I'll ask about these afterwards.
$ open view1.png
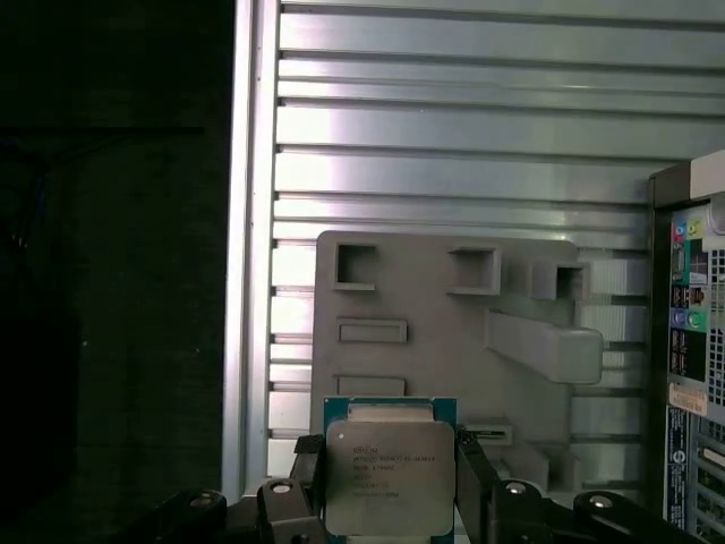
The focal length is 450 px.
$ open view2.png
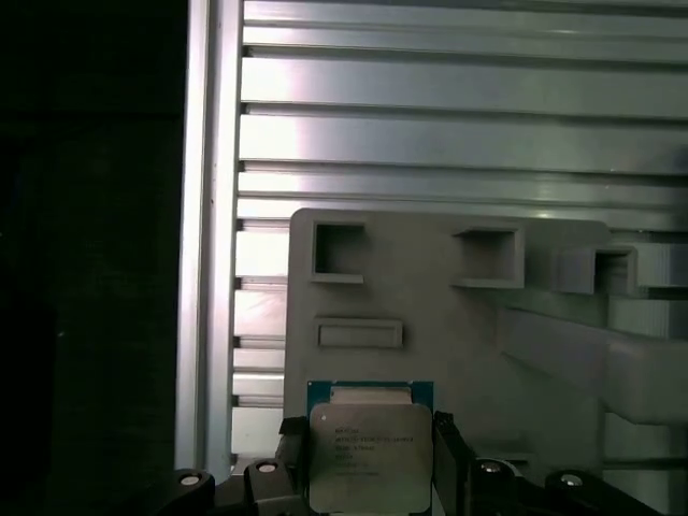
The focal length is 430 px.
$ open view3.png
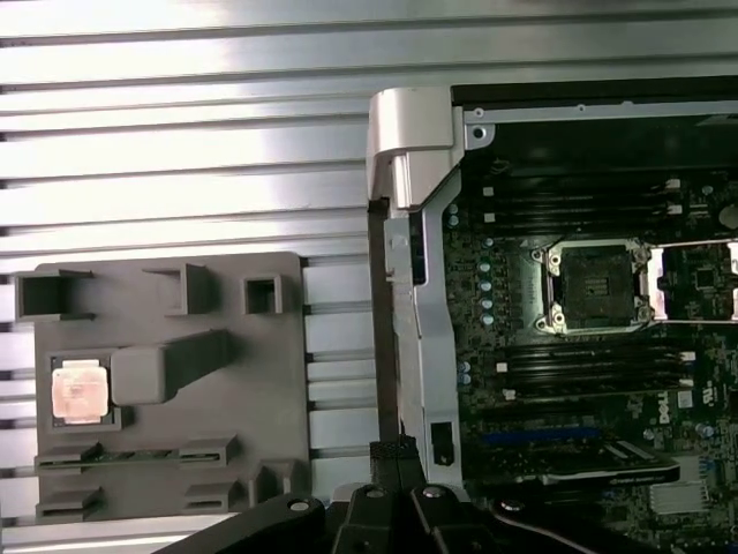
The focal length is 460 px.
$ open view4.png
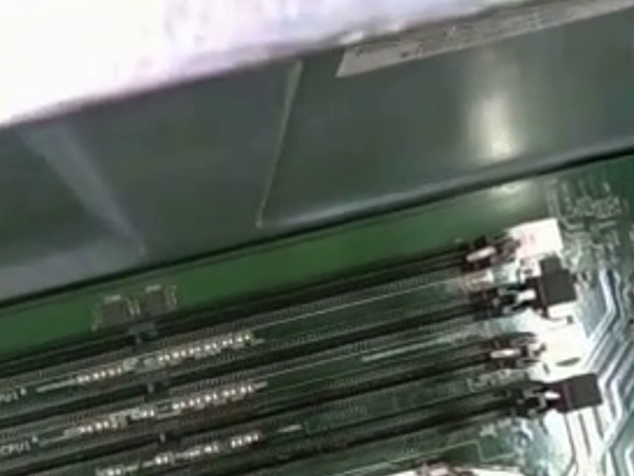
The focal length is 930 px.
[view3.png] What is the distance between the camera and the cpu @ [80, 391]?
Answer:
35.4 centimeters
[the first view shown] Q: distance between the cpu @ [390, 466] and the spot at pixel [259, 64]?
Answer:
35.1 centimeters
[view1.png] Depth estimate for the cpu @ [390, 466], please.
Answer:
14.7 centimeters
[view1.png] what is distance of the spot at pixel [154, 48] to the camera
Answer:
118.3 centimeters
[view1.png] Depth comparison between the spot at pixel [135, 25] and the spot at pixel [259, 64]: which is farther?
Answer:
the spot at pixel [135, 25]
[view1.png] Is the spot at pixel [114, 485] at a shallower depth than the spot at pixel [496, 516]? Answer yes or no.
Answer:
no
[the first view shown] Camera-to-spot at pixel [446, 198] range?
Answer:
38.1 centimeters
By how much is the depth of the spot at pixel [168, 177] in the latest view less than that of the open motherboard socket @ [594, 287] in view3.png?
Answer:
24.4 centimeters
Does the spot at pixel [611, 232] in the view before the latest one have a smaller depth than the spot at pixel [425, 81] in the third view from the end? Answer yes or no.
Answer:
no
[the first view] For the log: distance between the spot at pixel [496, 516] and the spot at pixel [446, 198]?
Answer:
30.8 centimeters
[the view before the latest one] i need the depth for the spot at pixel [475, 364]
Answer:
36.2 centimeters
